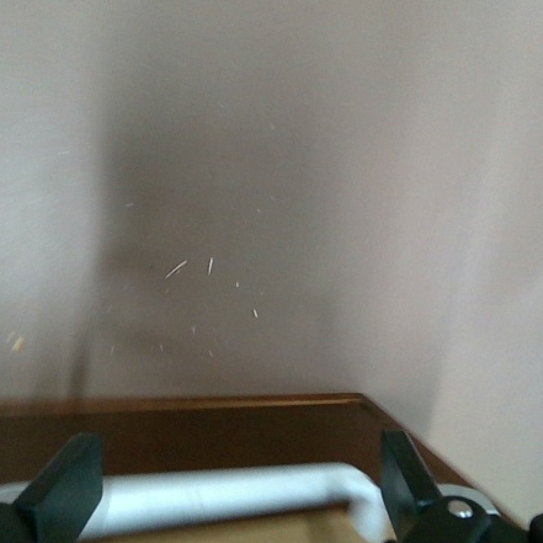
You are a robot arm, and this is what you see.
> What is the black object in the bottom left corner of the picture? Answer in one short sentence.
It is one of the gripper's fingers.
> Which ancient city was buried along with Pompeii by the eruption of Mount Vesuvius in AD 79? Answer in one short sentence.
Herculaneum was also buried by the eruption.
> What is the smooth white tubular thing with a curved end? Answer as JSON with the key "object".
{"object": "handle"}
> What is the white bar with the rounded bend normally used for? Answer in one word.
Pulling
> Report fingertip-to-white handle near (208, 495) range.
~0.042m
